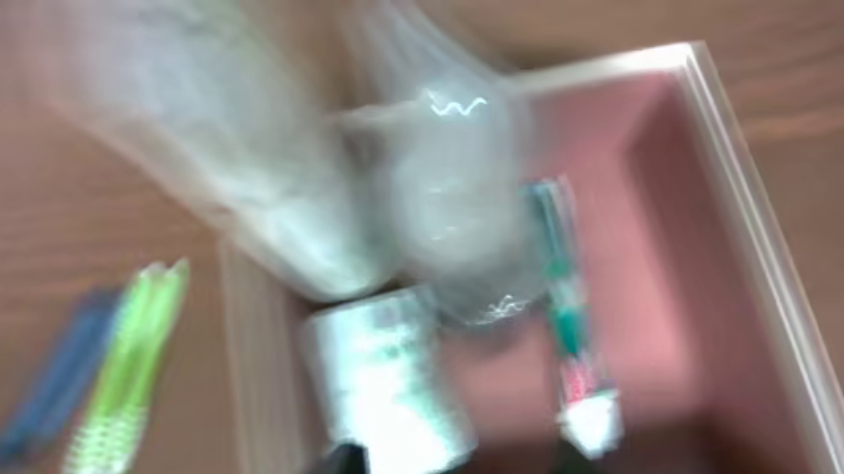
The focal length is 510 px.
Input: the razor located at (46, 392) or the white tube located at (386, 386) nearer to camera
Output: the white tube
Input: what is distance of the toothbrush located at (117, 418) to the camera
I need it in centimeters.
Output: around 28.0 centimeters
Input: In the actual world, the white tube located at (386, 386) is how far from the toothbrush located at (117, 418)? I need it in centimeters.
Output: around 16.3 centimeters
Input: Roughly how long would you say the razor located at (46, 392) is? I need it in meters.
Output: around 0.108 meters
